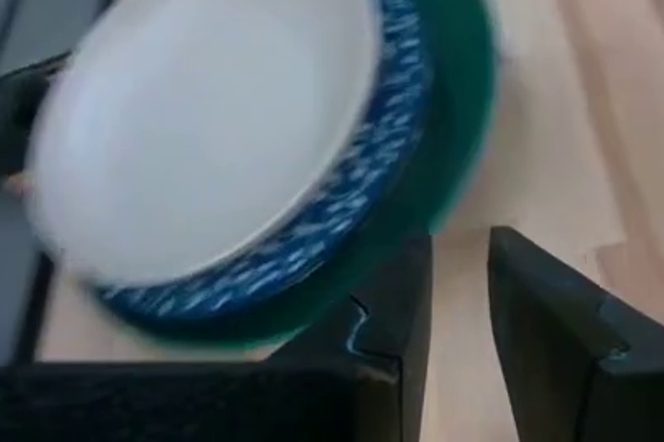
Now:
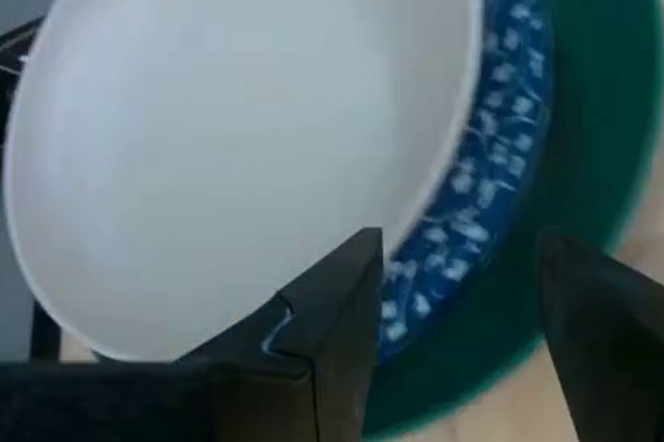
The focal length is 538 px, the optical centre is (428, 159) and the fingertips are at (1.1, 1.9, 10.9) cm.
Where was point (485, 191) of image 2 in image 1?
[370, 177]
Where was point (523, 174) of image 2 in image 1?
[396, 163]
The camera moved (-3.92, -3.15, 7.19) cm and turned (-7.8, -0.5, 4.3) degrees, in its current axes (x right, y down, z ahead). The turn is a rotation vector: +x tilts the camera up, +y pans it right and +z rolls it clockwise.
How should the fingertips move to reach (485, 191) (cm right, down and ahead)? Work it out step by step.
Match in image 1: (370, 177)
Lens distortion: small
Corrected for the turn = (370, 177) rotated by (7.8, 0.5, -4.3) degrees = (373, 108)
Parallax in x = 373 − 485 = -112 px
Pixels from centre = 373 − 428 = -55 px
Depth = (focal length × move right − pixels from centre × move ahead) / parallax = (538 × (-3.92) − (-55) × 7.19) / (-112) = (-2108.96 − (-395.45)) / (-112) = -1713.51 / (-112) = 15.3 cm
Right of the camera = (x − centre x) × depth / focal length = (485 − 428) × 15.3 / 538 = 1.6 cm
Down from the camera = (y − centre y) × depth / focal length = (191 − 159) × 15.3 / 538 = 0.9 cm
From the fingertips = (right, down, depth) − fingertips = (1.6, 0.9, 15.3) − (1.1, 1.9, 10.9) = (0.5, -1.0, 4.4) cm
Between the fingers? no
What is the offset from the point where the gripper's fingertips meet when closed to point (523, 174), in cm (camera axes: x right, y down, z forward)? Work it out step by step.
Match in image 1: (396, 163)
Lens distortion: small
Corrected for the turn = (396, 163) rotated by (7.8, 0.5, -4.3) degrees = (398, 92)
Parallax in x = 398 − 523 = -125 px
Pixels from centre = 398 − 428 = -30 px
Depth = (focal length × move right − pixels from centre × move ahead) / parallax = (538 × (-3.92) − (-30) × 7.19) / (-125) = (-2108.96 − (-215.7)) / (-125) = -1893.26 / (-125) = 15.1 cm
Right of the camera = (x − centre x) × depth / focal length = (523 − 428) × 15.1 / 538 = 2.7 cm
Down from the camera = (y − centre y) × depth / focal length = (174 − 159) × 15.1 / 538 = 0.4 cm
From the fingertips = (right, down, depth) − fingertips = (2.7, 0.4, 15.1) − (1.1, 1.9, 10.9) = (1.6, -1.5, 4.2) cm
Between the fingers? no
